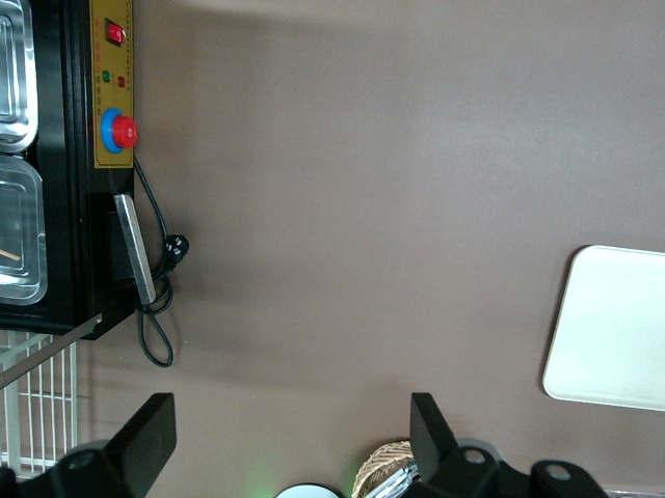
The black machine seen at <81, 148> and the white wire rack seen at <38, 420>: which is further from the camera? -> I'd go with the white wire rack.
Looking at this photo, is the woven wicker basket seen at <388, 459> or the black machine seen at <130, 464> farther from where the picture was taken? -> The farther one is the woven wicker basket.
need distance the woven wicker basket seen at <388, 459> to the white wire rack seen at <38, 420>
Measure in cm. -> It comes to 59.5 centimeters.
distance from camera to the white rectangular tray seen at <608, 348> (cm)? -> The depth is 63.0 centimeters.
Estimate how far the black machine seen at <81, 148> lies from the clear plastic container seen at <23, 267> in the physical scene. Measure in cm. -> I get 15.5 centimeters.
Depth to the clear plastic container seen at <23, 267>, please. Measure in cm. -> It's roughly 46.8 centimeters from the lens.
